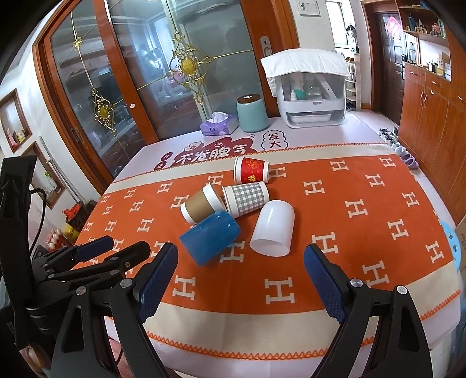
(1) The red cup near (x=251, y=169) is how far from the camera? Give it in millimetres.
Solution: 420
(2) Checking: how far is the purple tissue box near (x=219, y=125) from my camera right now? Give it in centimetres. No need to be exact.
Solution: 70
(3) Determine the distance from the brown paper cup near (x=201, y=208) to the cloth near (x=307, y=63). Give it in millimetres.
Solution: 567
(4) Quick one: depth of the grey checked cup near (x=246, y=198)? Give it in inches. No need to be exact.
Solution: 14
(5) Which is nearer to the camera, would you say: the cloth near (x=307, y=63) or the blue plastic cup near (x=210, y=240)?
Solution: blue plastic cup
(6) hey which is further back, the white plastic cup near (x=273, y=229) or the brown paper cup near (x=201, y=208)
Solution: brown paper cup
